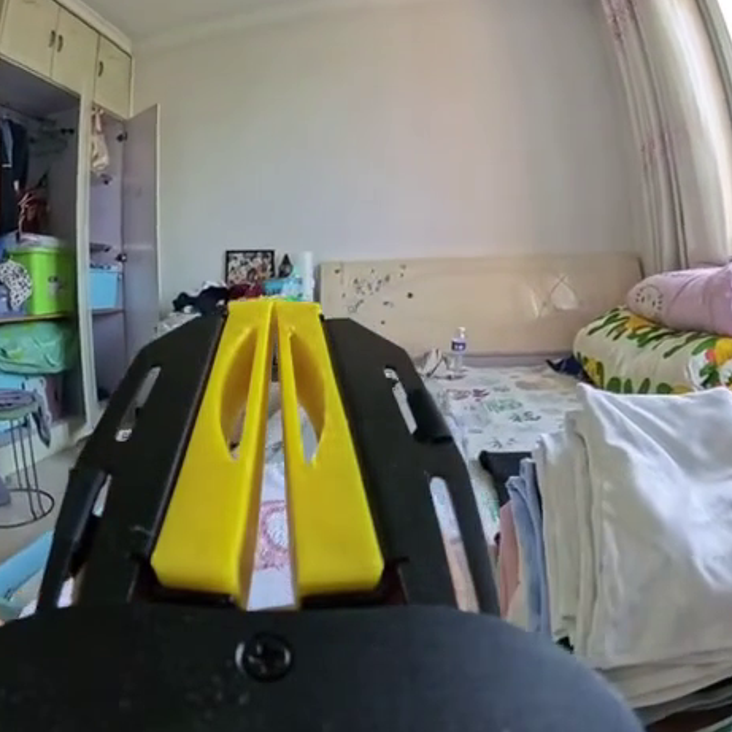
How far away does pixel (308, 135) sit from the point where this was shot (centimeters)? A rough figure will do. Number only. 435
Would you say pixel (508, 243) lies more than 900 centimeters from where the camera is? nope
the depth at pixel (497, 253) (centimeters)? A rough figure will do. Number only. 440
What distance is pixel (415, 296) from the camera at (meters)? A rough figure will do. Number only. 4.50
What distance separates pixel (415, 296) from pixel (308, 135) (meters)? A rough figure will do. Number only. 2.05
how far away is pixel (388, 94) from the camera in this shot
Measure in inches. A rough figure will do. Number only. 165
